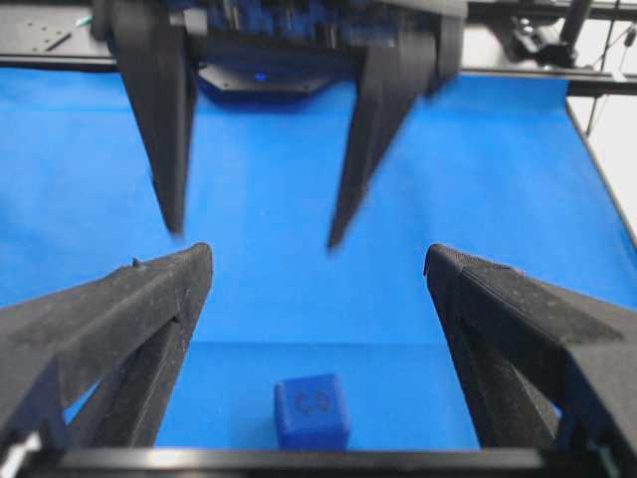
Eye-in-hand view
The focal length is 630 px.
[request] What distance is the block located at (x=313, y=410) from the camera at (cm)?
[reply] 33.8 centimeters
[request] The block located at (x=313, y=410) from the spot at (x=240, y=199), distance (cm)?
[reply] 24.6 centimeters
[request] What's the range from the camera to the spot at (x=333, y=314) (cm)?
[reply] 46.6 centimeters
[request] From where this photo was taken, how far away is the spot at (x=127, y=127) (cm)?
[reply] 59.8 centimeters
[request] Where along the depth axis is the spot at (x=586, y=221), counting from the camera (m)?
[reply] 0.549 meters
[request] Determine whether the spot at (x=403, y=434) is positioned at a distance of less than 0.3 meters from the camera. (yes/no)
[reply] no
